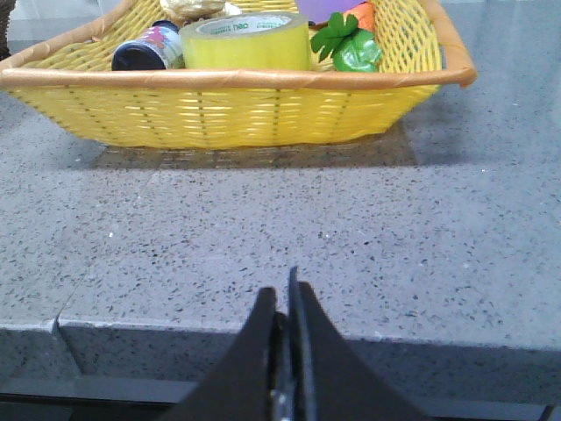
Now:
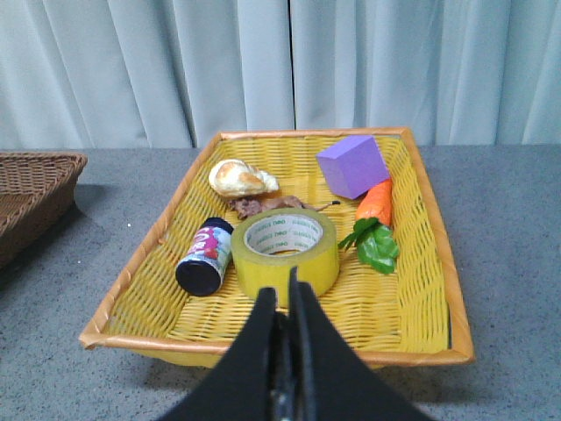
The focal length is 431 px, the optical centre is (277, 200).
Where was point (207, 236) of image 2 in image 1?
[151, 32]
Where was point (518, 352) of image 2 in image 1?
[521, 126]
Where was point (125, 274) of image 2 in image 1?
[43, 46]
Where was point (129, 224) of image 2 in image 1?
hidden
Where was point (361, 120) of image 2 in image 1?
out of view
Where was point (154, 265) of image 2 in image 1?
[84, 55]
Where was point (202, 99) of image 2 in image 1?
out of view
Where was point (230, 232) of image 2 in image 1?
[182, 37]
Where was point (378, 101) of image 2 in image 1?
out of view
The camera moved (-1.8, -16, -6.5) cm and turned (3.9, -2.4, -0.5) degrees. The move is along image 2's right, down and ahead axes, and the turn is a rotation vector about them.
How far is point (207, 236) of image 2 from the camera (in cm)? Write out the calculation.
Match in image 1: (151, 32)
Lens distortion: small
With the camera's turn undone = (151, 32) rotated by (-3.9, 2.4, 0.5) degrees = (174, 66)
Disparity in y = 66 − 236 = -170 px
Pixels from centre = 66 − 200 = -134 px
Depth = (focal length × move down − pixels from centre × move ahead) ÷ disparity = (431 × (-16) − (-134) × (-6.5)) ÷ (-170) = (-6896 − 871) ÷ (-170) = -7767 ÷ (-170) = 45.7 cm
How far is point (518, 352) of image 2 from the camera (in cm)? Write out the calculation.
Match in image 1: (521, 126)
Lens distortion: small
With the camera's turn undone = (521, 126) rotated by (-3.9, 2.4, 0.5) degrees = (544, 157)
Disparity in y = 157 − 352 = -195 px
Pixels from centre = 157 − 200 = -43 px
Depth = (focal length × move down − pixels from centre × move ahead) ÷ disparity = (431 × (-16) − (-43) × (-6.5)) ÷ (-195) = (-6896 − 279.5) ÷ (-195) = -7175.5 ÷ (-195) = 36.8 cm
